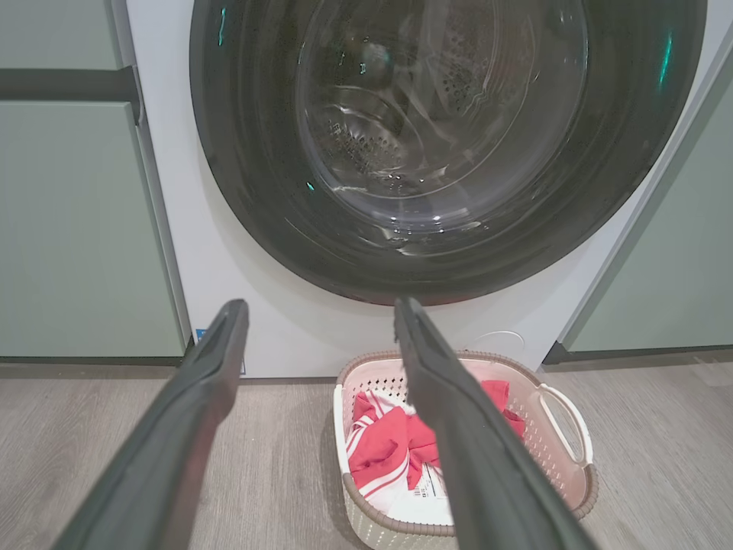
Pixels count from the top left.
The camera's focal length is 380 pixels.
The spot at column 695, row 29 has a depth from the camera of 0.347m.
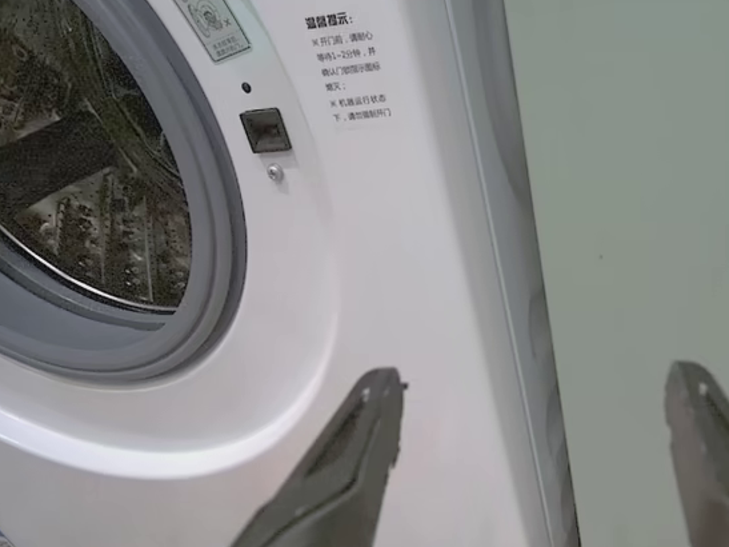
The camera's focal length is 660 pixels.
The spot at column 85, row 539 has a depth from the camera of 0.664m.
